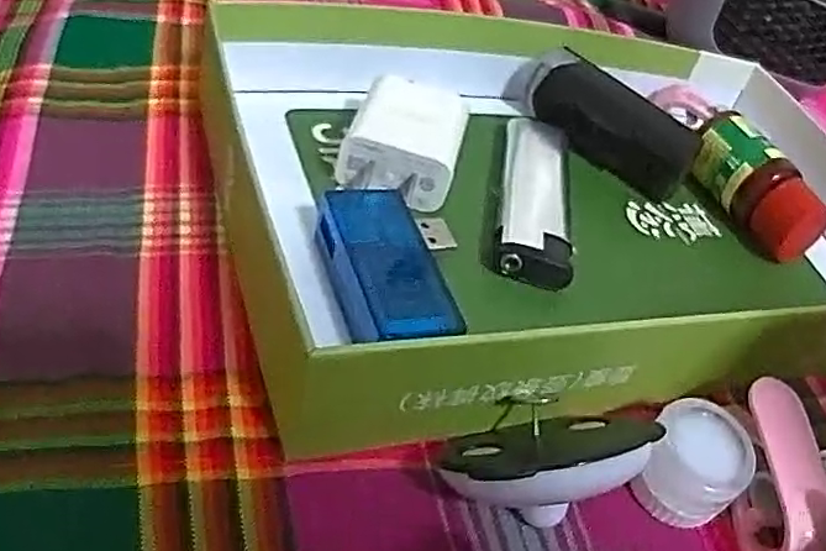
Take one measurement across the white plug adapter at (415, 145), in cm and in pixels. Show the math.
Physical span ~ 3.2 cm
Edge pixels: (351, 124), (458, 160)
Span in the image = sqrt((458 - 351)**2 + (160 - 124)**2) = 113 px
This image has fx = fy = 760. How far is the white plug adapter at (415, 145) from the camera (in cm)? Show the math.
Distance from the camera = focal length * physical span / span in the image = 760 * 3.2 / 113 = 21.5 cm
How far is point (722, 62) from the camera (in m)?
0.297
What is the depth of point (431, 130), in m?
0.212
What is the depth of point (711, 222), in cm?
26.4
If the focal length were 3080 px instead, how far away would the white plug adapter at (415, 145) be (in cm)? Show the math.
Distance from the camera = focal length * physical span / span in the image = 3080 * 3.2 / 113 = 87.2 cm
